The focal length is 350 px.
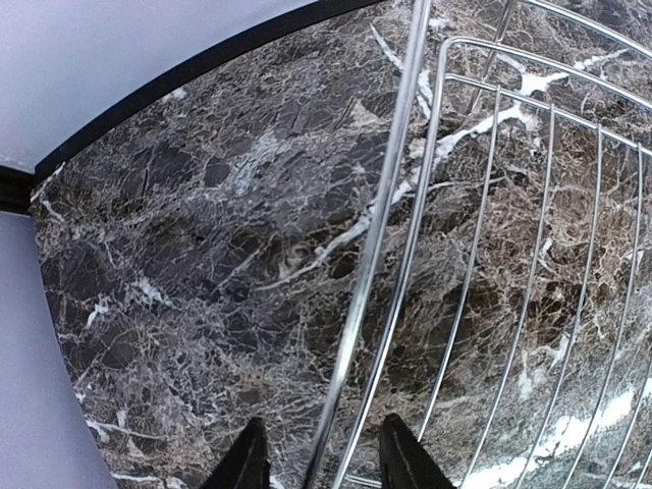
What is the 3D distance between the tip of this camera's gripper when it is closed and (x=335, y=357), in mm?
77

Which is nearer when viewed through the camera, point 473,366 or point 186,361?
point 473,366

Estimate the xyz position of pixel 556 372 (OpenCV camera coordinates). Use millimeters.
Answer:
(129, 68, 149)

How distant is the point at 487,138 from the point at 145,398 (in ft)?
0.817

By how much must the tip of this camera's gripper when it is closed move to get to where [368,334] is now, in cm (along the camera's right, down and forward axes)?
(2.3, -1.0, 7.5)

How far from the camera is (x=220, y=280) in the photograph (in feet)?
0.594

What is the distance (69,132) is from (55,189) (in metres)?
0.053

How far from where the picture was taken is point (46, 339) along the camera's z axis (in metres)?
0.230

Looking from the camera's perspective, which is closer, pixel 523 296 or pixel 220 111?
pixel 523 296

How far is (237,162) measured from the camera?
7.25 inches

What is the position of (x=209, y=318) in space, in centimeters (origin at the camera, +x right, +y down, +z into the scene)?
(-5.9, 3.9, 18.1)

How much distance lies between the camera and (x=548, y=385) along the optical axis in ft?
0.490

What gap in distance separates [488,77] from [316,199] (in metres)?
0.120

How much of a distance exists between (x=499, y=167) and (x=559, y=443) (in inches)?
6.34

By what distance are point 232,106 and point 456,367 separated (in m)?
0.187

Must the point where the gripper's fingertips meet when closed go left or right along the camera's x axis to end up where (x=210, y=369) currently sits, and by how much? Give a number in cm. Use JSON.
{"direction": "left", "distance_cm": 6.2}

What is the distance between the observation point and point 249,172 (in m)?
0.183

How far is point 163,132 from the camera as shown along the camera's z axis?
0.194 meters

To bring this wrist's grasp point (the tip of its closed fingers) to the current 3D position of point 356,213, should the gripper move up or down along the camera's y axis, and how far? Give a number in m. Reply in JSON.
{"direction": "up", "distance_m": 0.070}

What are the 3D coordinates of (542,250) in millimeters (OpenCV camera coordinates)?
(116, 2, 156)

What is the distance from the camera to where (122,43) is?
0.567 feet

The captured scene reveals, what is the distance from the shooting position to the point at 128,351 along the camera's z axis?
189 mm

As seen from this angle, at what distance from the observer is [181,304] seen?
7.25 inches

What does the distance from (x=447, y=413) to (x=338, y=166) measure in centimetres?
14.0
